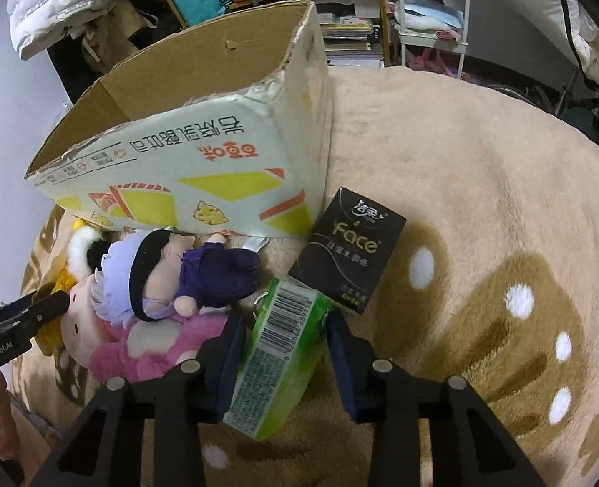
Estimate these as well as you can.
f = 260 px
[INFO] depth reading for the barcoded green tissue pack (inches): 4.0
[INFO] camera proximity pixel (x=426, y=178) vs pixel (x=125, y=199): pixel (x=125, y=199)
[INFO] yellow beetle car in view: no
